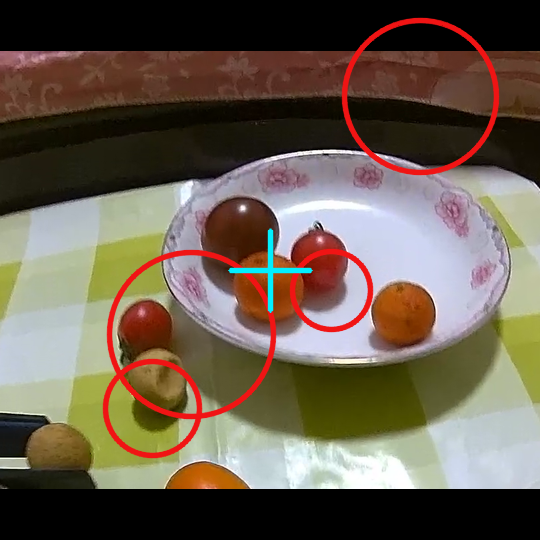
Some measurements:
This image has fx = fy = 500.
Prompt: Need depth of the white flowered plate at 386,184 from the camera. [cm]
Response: 32.1 cm

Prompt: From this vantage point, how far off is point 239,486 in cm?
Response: 13.2 cm

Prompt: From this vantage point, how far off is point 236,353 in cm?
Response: 24.6 cm

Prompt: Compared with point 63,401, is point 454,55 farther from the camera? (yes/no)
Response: yes

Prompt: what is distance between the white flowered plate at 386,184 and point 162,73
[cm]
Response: 17.4 cm

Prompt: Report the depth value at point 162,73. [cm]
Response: 33.7 cm

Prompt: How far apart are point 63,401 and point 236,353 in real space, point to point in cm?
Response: 9.2 cm

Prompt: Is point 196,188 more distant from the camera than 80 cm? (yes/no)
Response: no

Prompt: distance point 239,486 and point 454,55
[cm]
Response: 33.4 cm

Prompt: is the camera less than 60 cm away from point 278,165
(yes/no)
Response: yes

